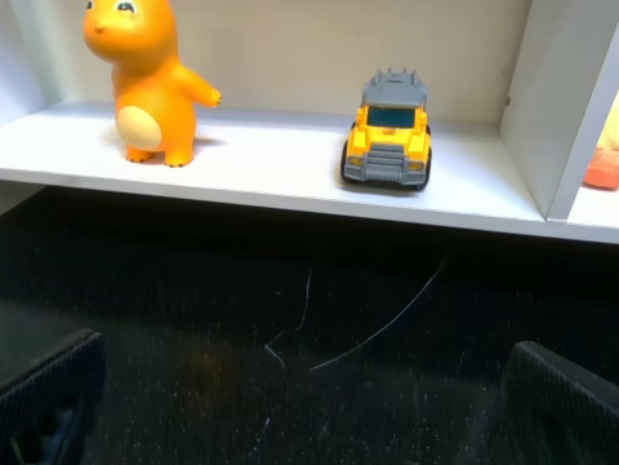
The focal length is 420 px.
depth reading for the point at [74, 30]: 18.8 inches
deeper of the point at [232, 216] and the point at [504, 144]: the point at [232, 216]
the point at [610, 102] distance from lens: 9.4 inches
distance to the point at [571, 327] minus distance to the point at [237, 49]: -4.9 inches
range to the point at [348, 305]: 13.4 inches
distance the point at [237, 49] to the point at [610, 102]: 13.6 inches
